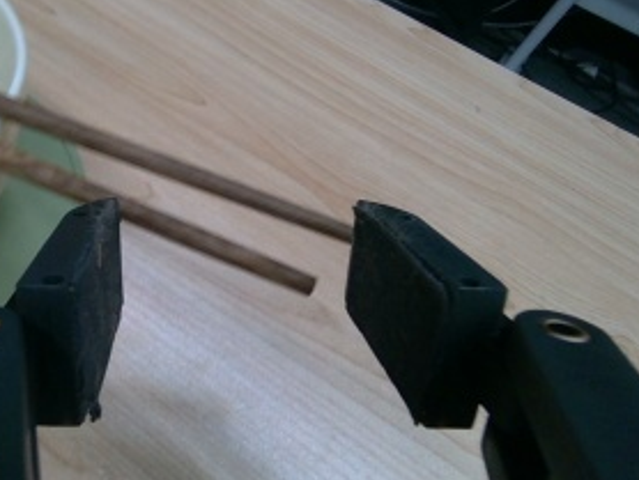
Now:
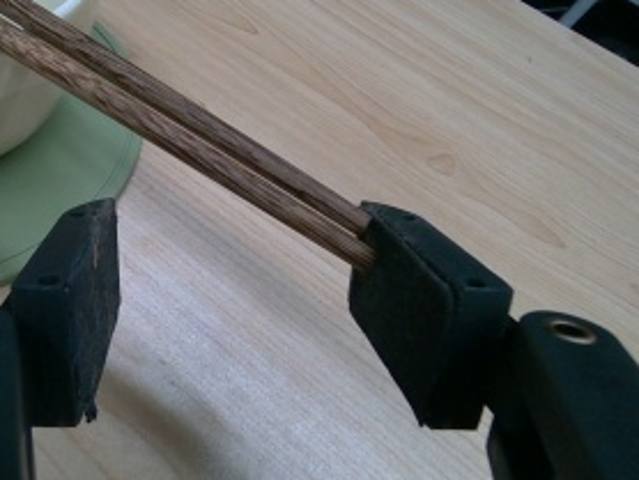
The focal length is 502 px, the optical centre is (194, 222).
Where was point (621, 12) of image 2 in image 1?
[588, 27]
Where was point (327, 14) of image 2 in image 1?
[275, 78]
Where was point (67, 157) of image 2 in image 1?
[8, 255]
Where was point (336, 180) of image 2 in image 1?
[282, 255]
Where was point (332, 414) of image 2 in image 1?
out of view
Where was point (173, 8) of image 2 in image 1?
[120, 84]
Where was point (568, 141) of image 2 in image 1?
[517, 193]
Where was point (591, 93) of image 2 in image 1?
[539, 139]
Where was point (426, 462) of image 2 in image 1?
out of view
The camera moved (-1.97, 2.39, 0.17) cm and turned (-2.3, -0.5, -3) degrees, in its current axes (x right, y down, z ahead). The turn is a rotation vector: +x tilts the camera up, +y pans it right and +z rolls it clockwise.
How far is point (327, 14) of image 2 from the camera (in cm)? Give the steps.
Match in image 1: (275, 78)
Lens distortion: small
Without the rotation = (275, 78) rotated by (2.3, 0.5, 3) degrees = (289, 60)
Parallax in y = 60 - 14 = 46 px
Pixels from centre = 60 - 222 = -162 px
Depth = (focal length * move down - pixels from centre * move ahead) / parallax = (502 * 2.39 - (-162) * 0.17) / 46 = (1199.78 - (-27.54)) / 46 = 1227.32 / 46 = 26.7 cm
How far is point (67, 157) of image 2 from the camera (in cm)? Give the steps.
Match in image 1: (8, 255)
Lens distortion: small
Without the rotation = (8, 255) rotated by (2.3, 0.5, 3) degrees = (12, 225)
Parallax in y = 225 - 157 = 68 px
Pixels from centre = 225 - 222 = 3 px
Depth = (focal length * move down - pixels from centre * move ahead) / parallax = (502 * 2.39 - 3 * 0.17) / 68 = (1199.78 - 0.51) / 68 = 1199.27 / 68 = 17.6 cm
